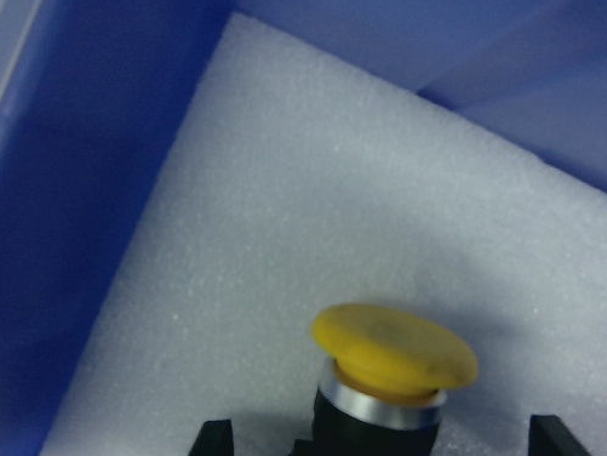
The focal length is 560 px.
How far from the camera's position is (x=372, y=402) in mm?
132

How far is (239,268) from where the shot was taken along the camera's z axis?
0.533ft

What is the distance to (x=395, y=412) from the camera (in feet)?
0.430

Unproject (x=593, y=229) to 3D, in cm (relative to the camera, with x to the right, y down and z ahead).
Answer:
(8.7, 0.1, 16.4)

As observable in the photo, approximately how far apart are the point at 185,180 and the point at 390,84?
0.211 feet

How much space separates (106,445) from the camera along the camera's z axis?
166mm

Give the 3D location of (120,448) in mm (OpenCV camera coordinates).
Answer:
(-53, 64, 166)

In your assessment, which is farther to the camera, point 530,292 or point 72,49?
point 530,292

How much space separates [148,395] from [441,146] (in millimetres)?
112

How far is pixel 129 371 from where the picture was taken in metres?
0.164

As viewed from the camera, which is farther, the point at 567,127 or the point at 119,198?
the point at 119,198

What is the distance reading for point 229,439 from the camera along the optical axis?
5.45 inches

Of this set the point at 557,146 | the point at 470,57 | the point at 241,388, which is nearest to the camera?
the point at 470,57

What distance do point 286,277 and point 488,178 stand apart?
0.066 m

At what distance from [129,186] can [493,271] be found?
0.107 meters

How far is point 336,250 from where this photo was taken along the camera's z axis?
16.2 centimetres

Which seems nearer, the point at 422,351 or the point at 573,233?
the point at 422,351

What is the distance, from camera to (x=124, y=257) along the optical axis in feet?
0.530

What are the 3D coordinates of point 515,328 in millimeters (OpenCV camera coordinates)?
(64, 30, 165)

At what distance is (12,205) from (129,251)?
0.042 m

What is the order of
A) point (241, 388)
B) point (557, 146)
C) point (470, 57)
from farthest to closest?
point (241, 388), point (557, 146), point (470, 57)

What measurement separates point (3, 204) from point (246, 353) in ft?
0.250

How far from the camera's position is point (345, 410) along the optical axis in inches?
5.31
